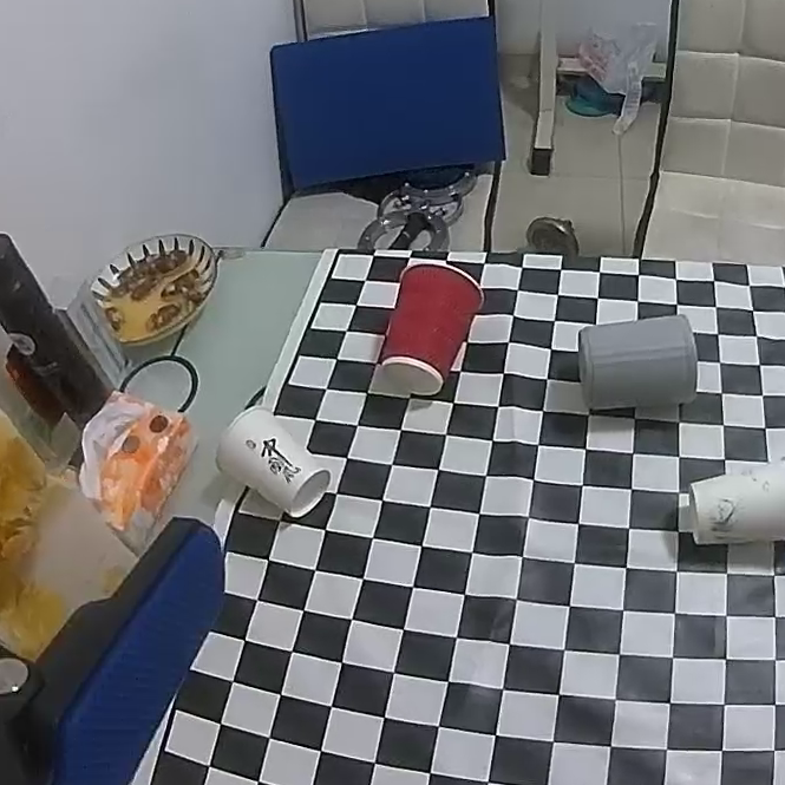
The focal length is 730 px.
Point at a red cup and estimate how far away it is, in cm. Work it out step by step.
Position in the image: (429, 326)
Edges: (408, 396), (447, 265)
Apparent span = √((447 − 408)² + (396 − 265)²) = 137 px
Real span ≈ 13.6 cm
Depth = focal length × real span ÷ apparent span = 730 × 13.6 ÷ 137 = 72.5 cm
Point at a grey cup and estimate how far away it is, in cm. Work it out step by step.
Position in the image: (638, 361)
Edges: (578, 372), (697, 360)
Apparent span = √((697 − 578)² + (372 − 360)²) = 120 px
Real span ≈ 11.1 cm
Depth = focal length × real span ÷ apparent span = 730 × 11.1 ÷ 120 = 67.5 cm
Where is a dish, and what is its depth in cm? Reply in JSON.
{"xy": [154, 288], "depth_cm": 82.7}
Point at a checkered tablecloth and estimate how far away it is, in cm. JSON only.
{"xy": [558, 695], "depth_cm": 51.7}
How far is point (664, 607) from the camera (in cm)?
56.4
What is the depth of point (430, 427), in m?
0.698
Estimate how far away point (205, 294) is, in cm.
79.7
